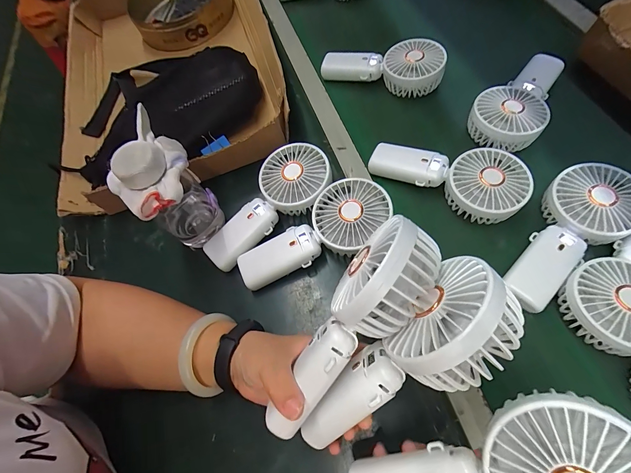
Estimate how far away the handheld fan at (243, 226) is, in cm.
38.9
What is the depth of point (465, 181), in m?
0.368
